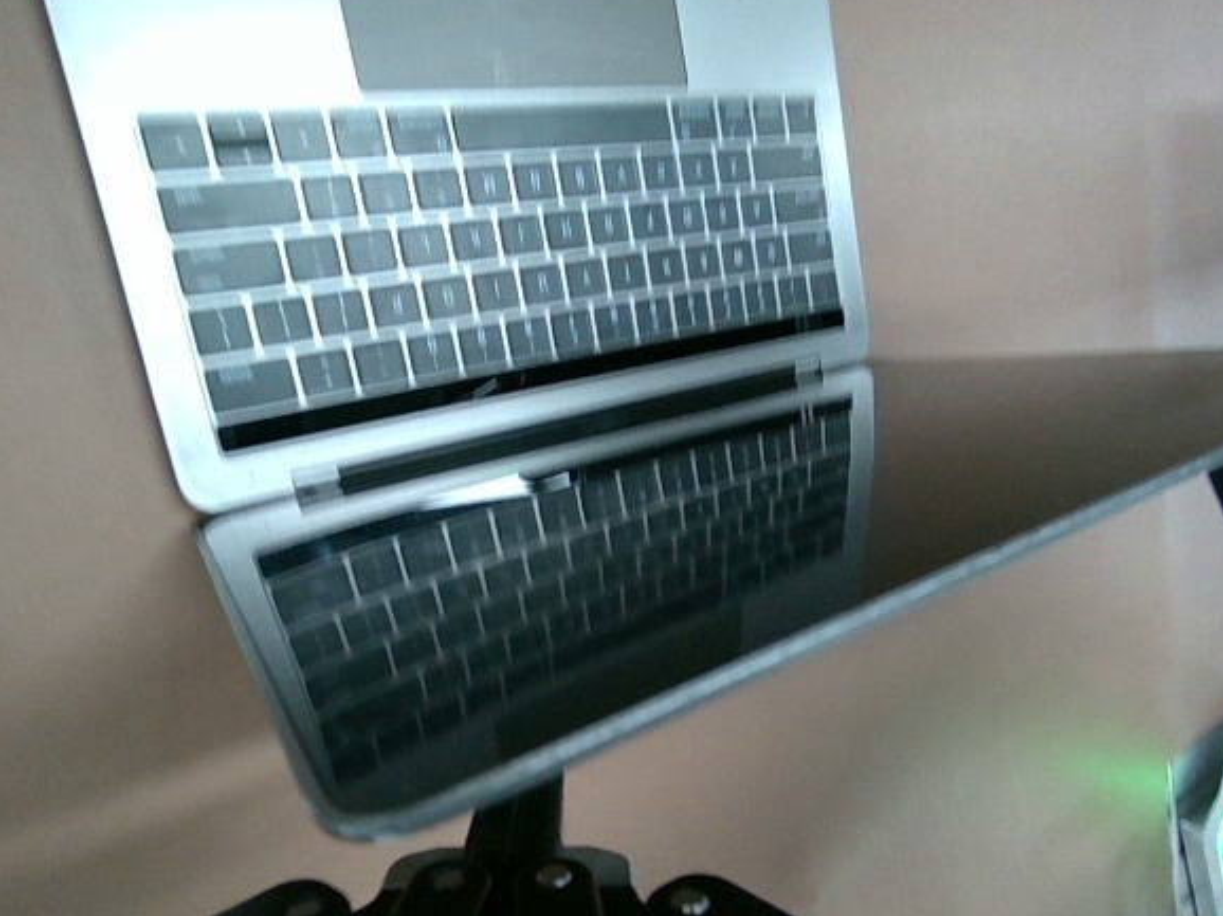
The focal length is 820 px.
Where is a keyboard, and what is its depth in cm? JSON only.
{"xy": [384, 261], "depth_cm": 27.7}
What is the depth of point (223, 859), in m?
0.270
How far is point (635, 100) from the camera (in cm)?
31.8
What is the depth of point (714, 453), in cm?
27.6
